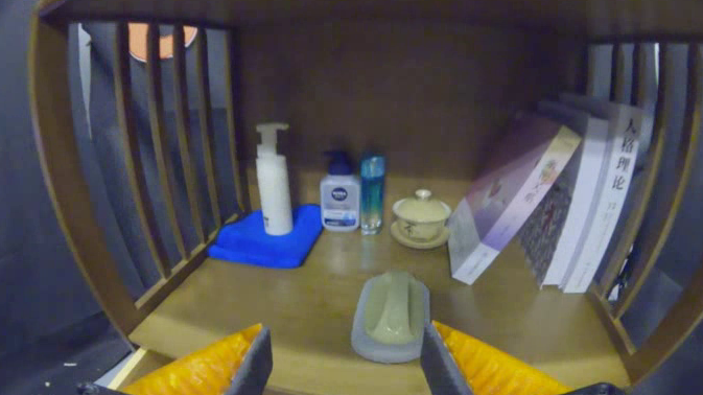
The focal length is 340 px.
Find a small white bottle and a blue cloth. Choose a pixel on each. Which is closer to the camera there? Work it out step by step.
Small white bottle: pixel (337, 200), depth ≈ 50.3 cm
Blue cloth: pixel (244, 247), depth ≈ 44.5 cm
Compare the depths: 44.5 < 50.3
Closer: blue cloth
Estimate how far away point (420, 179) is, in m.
0.51
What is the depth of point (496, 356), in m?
0.10
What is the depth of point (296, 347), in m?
0.30
